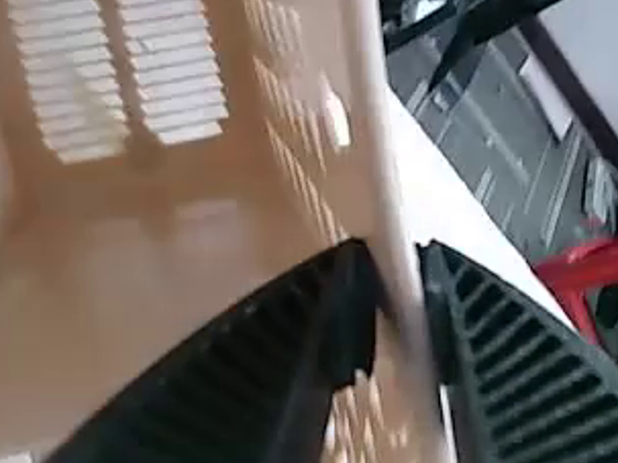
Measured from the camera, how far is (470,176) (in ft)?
5.222

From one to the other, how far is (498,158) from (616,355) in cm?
43.4

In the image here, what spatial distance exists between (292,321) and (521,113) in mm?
1743

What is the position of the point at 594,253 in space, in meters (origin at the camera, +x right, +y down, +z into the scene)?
(0.476, 0.041, 1.504)

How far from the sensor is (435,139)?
1556mm

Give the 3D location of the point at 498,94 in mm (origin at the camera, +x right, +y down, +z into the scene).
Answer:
(367, -266, 1754)

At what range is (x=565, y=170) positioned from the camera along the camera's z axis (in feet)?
6.027

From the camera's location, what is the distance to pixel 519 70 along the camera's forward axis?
1845 millimetres

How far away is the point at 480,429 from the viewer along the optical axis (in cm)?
9.7

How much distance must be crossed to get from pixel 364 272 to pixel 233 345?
25 millimetres

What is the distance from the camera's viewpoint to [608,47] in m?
1.792

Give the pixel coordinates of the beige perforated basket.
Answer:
(88, 68)

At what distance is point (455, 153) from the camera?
158.7 centimetres

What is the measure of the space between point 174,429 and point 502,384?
1.39 inches

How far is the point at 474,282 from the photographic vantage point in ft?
0.410
